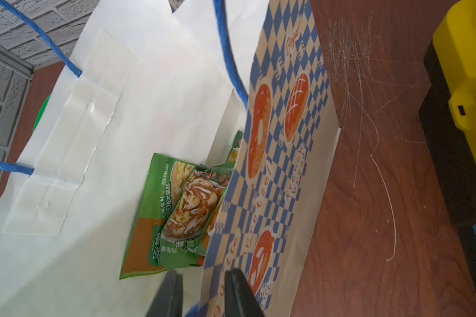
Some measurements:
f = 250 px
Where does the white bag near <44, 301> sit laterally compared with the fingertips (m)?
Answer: 0.13 to the left
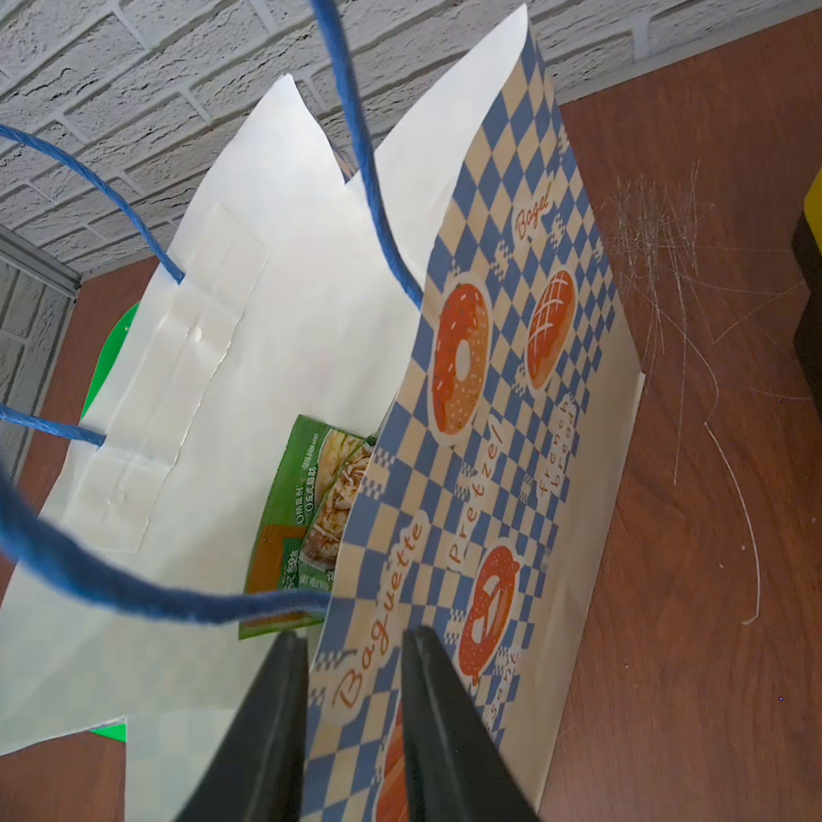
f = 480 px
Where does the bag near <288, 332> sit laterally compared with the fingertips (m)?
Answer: 0.04 to the left
